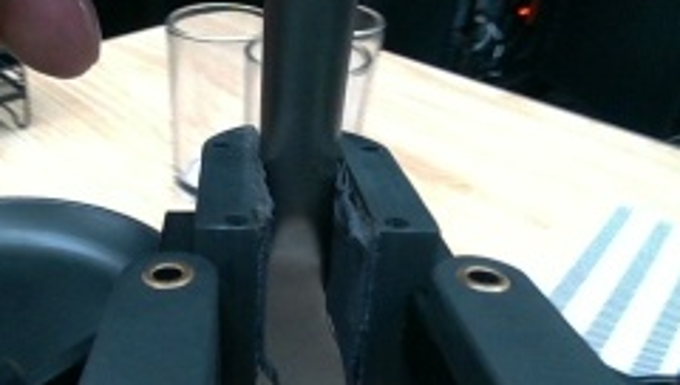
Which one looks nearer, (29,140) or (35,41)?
(35,41)

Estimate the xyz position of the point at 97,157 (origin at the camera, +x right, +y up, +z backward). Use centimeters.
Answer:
(-16.5, 2.4, -40.0)

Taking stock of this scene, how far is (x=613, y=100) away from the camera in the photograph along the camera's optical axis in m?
1.784

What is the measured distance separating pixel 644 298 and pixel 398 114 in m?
0.225

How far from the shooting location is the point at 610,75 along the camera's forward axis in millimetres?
1786

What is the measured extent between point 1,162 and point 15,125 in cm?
5.3

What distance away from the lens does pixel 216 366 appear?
6.1 centimetres

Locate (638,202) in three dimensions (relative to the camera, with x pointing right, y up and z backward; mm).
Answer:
(190, -5, -434)

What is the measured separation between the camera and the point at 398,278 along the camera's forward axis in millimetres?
79

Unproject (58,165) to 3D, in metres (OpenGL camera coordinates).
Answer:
(-0.188, 0.018, -0.388)

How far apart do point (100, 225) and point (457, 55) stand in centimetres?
161.4

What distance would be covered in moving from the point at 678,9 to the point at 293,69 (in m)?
1.708

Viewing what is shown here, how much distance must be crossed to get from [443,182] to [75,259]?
245mm

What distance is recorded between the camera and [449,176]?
433 mm

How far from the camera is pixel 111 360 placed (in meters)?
0.055

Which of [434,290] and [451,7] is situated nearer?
[434,290]

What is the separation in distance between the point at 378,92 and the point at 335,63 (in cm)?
46.7

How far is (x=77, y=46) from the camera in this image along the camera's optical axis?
0.082 metres

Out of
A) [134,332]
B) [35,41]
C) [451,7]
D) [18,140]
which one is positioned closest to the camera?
[134,332]

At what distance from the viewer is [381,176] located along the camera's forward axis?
90 millimetres

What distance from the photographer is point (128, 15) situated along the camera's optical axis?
1387mm

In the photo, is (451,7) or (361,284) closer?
(361,284)

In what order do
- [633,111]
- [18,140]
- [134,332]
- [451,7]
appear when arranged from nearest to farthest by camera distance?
1. [134,332]
2. [18,140]
3. [451,7]
4. [633,111]
